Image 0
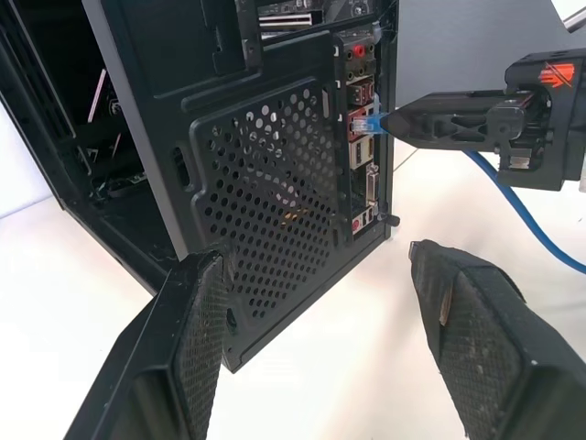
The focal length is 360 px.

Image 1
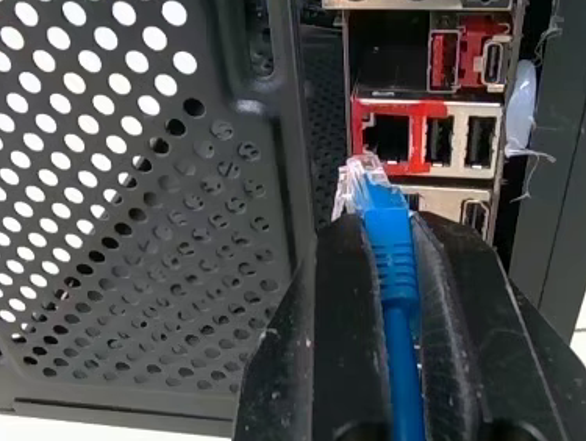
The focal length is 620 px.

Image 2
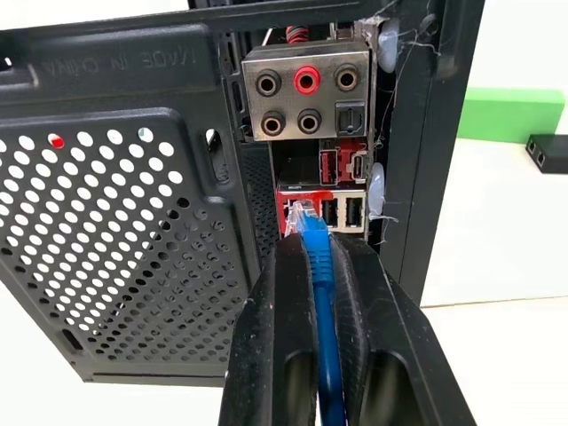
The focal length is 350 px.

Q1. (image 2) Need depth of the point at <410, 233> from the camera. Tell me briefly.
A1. 134 millimetres.

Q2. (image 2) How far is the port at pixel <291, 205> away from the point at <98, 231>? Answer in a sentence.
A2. My estimate is 78 millimetres.

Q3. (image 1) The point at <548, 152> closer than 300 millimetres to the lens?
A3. yes

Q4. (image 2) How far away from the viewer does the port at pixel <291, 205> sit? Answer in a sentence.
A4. The depth is 132 millimetres.

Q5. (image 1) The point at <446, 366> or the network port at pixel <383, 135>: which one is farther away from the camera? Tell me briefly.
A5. The network port at pixel <383, 135>, by depth.

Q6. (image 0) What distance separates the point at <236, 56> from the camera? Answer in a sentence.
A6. I'd estimate 164 millimetres.

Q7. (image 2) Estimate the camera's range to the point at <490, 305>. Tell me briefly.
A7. 233 millimetres, roughly.

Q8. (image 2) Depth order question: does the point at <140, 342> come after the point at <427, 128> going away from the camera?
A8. yes

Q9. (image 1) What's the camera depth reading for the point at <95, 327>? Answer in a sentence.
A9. It's roughly 193 millimetres from the lens.

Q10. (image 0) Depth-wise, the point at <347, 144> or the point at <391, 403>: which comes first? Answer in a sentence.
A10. The point at <391, 403> is in front.

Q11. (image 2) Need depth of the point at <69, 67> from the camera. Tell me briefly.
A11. Around 102 millimetres.

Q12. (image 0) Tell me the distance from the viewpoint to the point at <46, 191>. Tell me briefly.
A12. Roughly 470 millimetres.

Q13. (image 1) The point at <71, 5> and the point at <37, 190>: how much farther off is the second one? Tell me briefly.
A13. Just about 36 millimetres.

